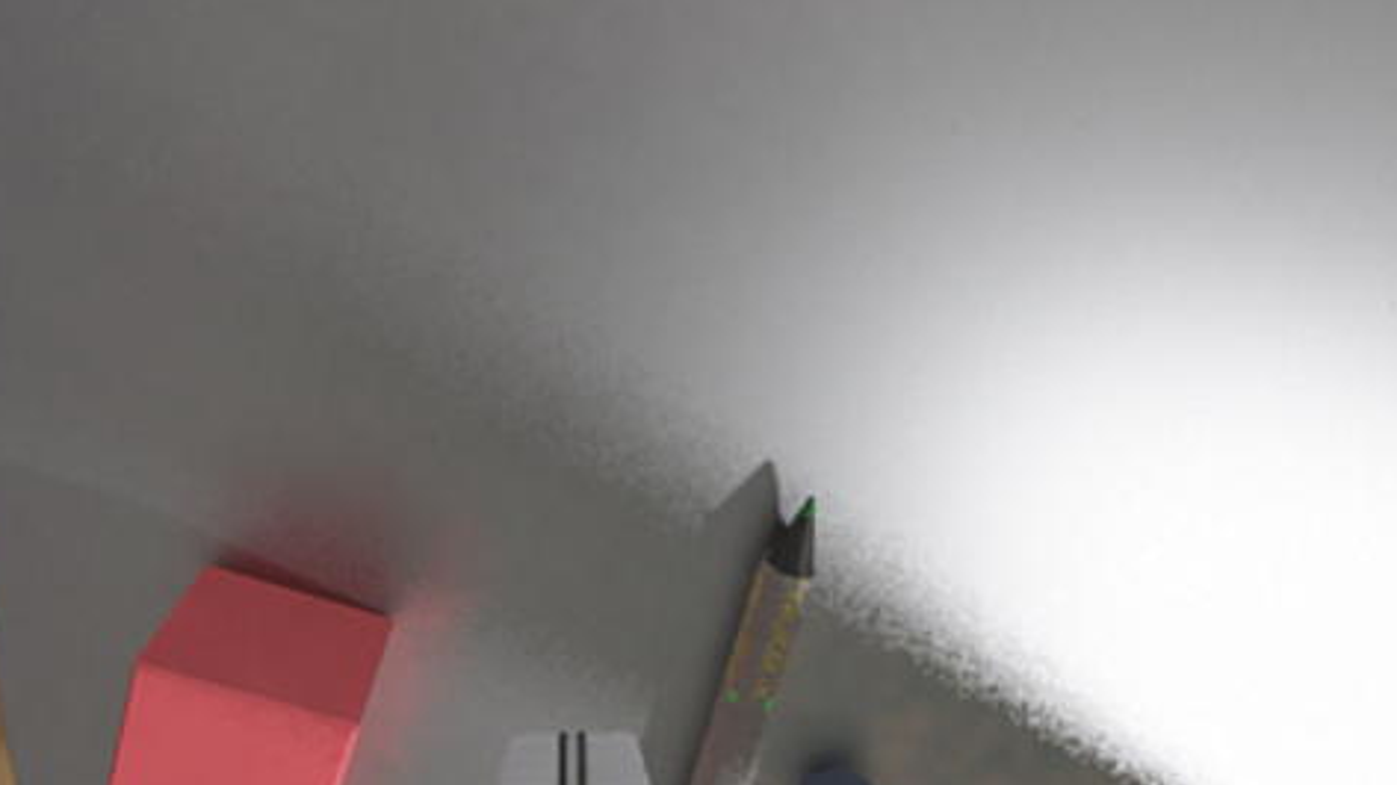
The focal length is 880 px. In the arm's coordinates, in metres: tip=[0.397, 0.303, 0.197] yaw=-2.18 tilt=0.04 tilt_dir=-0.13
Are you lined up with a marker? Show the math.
Marker: at (745, 706)
Where the gripper would land: (574, 394)
Offset right in the picture ≈ 0.042 m
Offset up in the picture ≈ -0.080 m
Picture right, in the arm's axes = (cos(yaw), sin(yaw)) = (cos(-2.18), sin(-2.18)) = (-0.572, -0.820)
Picture up, in the arm's axes = (-sin(yaw), cos(yaw)) = (0.820, -0.572)
Move = offset right · picture right + offset up · picture up = 0.042 · (-0.572, -0.820) + (-0.080) · (0.820, -0.572) = (-0.090, 0.011) m
Goal = tip + move = (0.397, 0.303) + (-0.090, 0.011) = (0.307, 0.314) m
Distance to move = √((-0.090)² + 0.011²) = 0.091 m
Lined up (within 0.02 m)? 0.091 ≥ 0.02, so no
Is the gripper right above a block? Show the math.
Block: at (228, 762)
Where the gripper would land: (574, 394)
Offset right in the picture ≈ -0.077 m
Offset up in the picture ≈ -0.072 m
Picture right, in the arm's axes = (cos(yaw), sin(yaw)) = (cos(-2.18), sin(-2.18)) = (-0.572, -0.820)
Picture up, in the arm's axes = (-sin(yaw), cos(yaw)) = (0.820, -0.572)
Move = offset right · picture right + offset up · picture up = -0.077 · (-0.572, -0.820) + (-0.072) · (0.820, -0.572) = (-0.015, 0.104) m
Goal = tip + move = (0.397, 0.303) + (-0.015, 0.104) = (0.382, 0.407) m
Distance to move = √((-0.015)² + 0.104²) = 0.105 m
Lined up (within 0.02 m)? 0.105 ≥ 0.02, so no
